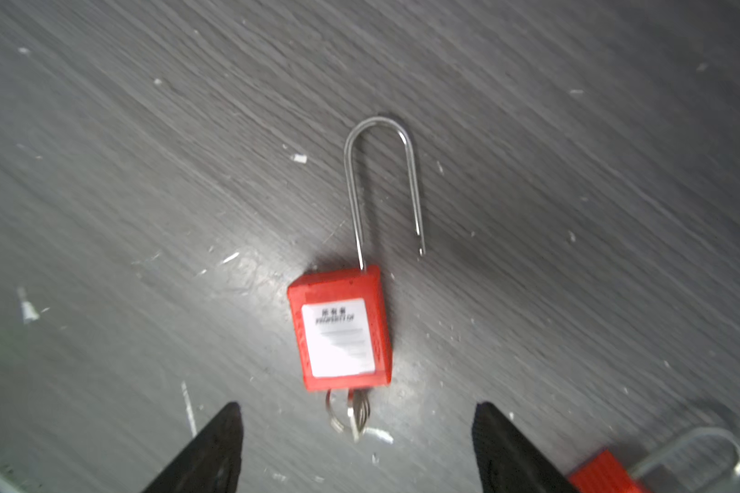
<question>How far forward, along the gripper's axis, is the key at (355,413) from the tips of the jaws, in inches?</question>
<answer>About 1.4 inches.</answer>
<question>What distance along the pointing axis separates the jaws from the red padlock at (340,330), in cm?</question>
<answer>About 3.9 centimetres.</answer>
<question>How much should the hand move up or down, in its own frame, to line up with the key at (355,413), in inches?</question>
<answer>Down: 1.9 inches.</answer>
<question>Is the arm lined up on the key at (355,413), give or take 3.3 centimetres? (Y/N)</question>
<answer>N.</answer>
